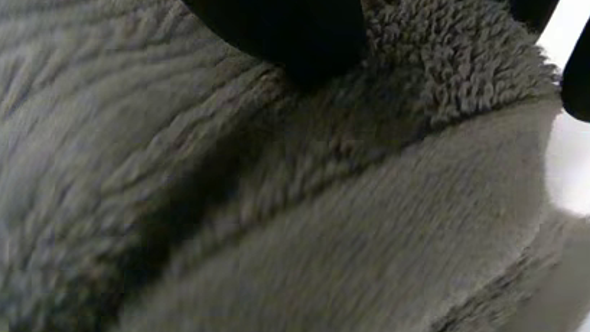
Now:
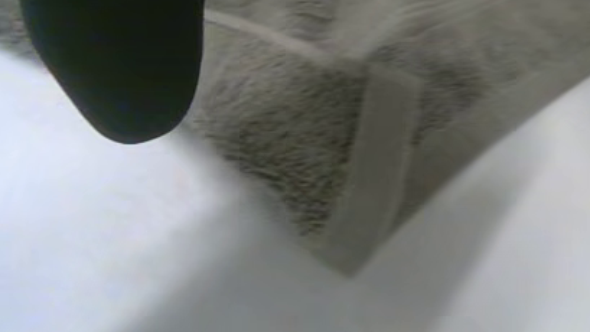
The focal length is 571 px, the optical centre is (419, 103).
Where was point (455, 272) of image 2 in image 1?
out of view
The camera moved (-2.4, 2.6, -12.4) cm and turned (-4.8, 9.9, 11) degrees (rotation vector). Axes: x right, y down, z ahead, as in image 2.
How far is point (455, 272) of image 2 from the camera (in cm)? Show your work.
Same point in image 1: out of view, so can't triangulate
Estimated depth ≈ 23.2 cm
